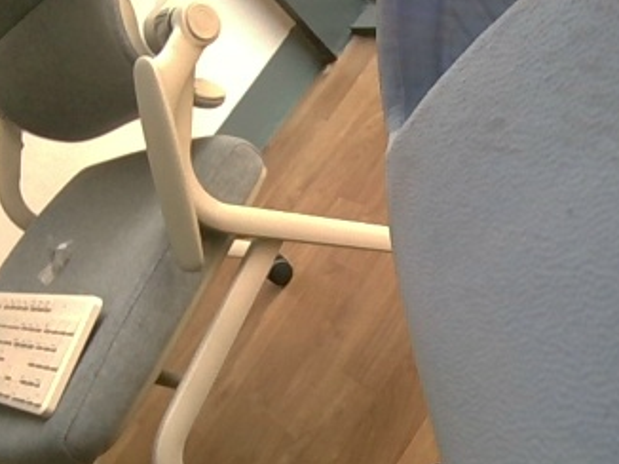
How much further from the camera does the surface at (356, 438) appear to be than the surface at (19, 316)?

About 22.0 cm.

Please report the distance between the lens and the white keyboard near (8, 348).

About 85.6 cm.

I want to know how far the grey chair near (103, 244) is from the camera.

About 88.6 cm.

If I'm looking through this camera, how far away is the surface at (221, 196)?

About 88.8 cm.

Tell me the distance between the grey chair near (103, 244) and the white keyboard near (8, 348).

About 15.2 cm.

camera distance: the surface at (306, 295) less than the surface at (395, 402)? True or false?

False.

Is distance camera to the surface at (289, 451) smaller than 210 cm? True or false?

True.

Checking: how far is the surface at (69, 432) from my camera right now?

About 75.0 cm.

